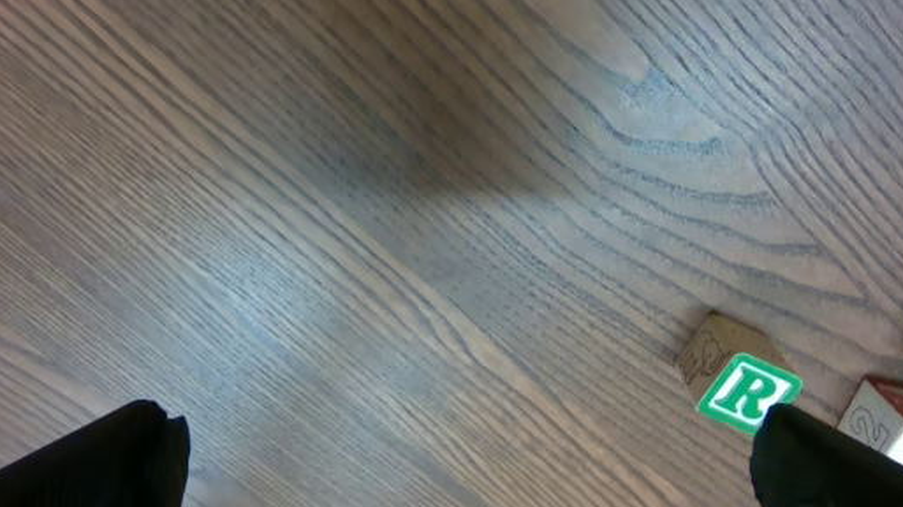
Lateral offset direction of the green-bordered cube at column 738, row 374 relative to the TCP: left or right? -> right
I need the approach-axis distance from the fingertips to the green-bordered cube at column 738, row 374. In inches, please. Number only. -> 3.8
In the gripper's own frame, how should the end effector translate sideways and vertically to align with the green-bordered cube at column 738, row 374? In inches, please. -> 4.3 to the right / 2.7 down
